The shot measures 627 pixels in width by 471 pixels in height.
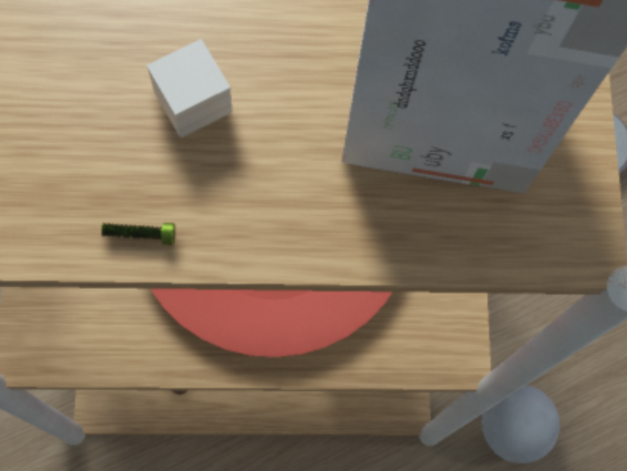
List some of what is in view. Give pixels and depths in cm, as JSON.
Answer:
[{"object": "cube", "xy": [190, 88], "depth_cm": 41.4}, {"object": "ball", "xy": [521, 425], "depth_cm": 91.9}, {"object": "bolt", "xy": [143, 232], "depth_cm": 41.5}]

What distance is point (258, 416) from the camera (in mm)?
973

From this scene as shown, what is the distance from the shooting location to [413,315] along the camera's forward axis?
71.1cm

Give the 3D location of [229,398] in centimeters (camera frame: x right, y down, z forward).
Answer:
(-8.0, 15.5, 97.7)

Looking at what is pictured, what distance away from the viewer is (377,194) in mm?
431

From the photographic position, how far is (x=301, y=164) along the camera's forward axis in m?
0.433

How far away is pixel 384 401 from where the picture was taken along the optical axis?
98.1 cm

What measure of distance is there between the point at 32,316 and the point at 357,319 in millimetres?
222

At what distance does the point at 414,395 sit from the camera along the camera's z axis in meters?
0.984

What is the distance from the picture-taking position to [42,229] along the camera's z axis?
421mm

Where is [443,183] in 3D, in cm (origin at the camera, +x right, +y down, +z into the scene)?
(5.6, -2.2, 43.3)

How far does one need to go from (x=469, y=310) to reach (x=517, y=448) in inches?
10.40

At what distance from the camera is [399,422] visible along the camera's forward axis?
3.202 ft
